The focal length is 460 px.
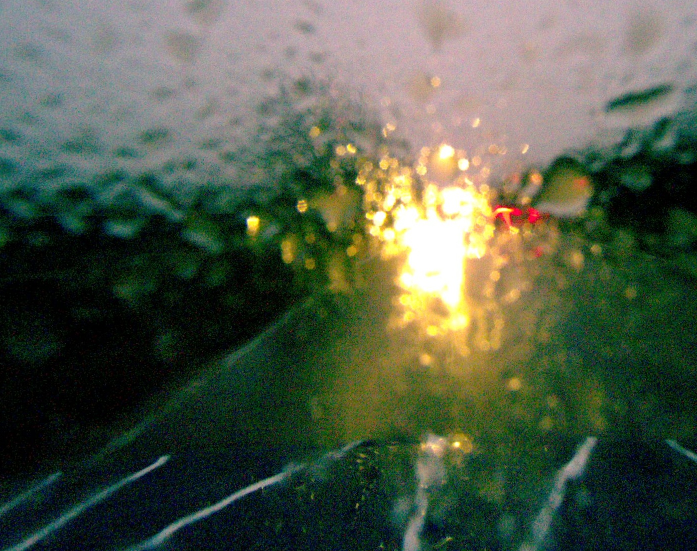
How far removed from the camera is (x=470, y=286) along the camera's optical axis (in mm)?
8948

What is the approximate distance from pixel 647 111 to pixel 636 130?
18.6 feet

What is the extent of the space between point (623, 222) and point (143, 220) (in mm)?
29235

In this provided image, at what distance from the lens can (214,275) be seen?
1346cm

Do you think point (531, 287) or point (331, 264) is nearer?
point (531, 287)

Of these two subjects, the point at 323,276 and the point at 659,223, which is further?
the point at 659,223

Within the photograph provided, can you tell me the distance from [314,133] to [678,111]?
1802 centimetres

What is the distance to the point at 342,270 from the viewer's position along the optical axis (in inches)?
518

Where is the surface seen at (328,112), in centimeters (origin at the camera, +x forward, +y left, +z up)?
(2541, 107, 917)

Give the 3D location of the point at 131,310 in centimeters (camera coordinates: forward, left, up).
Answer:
(1247, 506, -74)

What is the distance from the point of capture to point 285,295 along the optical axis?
9.55 metres

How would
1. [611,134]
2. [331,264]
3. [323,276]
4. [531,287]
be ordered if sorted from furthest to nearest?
[611,134] > [331,264] > [323,276] > [531,287]

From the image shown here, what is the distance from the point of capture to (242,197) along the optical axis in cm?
2050

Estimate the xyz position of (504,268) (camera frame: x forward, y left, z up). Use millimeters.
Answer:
(10856, -3848, 138)

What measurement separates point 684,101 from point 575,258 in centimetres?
1166

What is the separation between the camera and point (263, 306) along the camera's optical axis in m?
8.62

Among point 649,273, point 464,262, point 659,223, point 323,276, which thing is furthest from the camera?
point 659,223

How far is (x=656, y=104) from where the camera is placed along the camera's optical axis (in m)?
18.3

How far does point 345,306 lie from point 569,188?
32659 mm

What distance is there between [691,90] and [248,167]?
62.2 feet

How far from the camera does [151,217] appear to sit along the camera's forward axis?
3281 cm

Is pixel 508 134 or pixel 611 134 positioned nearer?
pixel 508 134

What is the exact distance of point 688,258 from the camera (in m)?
11.4
